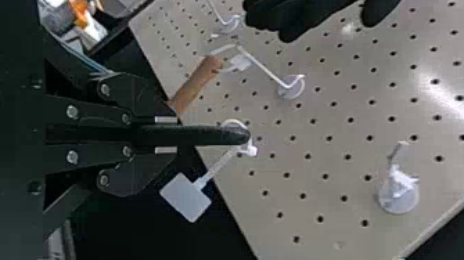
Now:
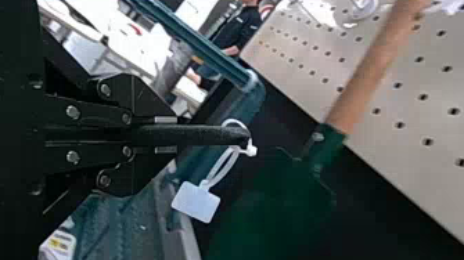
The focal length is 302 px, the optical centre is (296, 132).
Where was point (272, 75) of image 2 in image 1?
[150, 54]
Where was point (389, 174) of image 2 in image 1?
[203, 155]
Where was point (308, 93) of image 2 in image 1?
[172, 81]
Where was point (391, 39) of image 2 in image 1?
[196, 81]
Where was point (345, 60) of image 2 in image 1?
hidden
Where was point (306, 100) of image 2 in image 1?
[170, 86]
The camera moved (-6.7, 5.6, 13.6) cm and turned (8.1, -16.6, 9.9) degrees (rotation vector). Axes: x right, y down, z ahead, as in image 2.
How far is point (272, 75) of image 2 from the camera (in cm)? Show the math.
In image 1: (150, 54)
Lens distortion: small
Without the rotation = (150, 54) rotated by (-8.1, 16.6, -9.9) degrees = (242, 119)
Parallax in y = 119 − 75 = 44 px
Pixels from centre = 119 − 132 = -13 px
Depth = (focal length × move down − pixels from centre × move ahead) ÷ parallax = (302 × 5.6 − (-13) × 13.6) ÷ 44 = (1691.2 − (-176.8)) ÷ 44 = 1868 ÷ 44 = 42.5 cm
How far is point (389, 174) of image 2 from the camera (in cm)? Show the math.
In image 1: (203, 155)
Lens distortion: small
Without the rotation = (203, 155) rotated by (-8.1, 16.6, -9.9) degrees = (301, 205)
Parallax in x = 301 − 389 = -88 px
Pixels from centre = 301 − 296 = 5 px
Depth = (focal length × move right − pixels from centre × move ahead) ÷ parallax = (302 × (-6.7) − 5 × 13.6) ÷ (-88) = (-2023.4 − 68) ÷ (-88) = -2091.4 ÷ (-88) = 23.8 cm
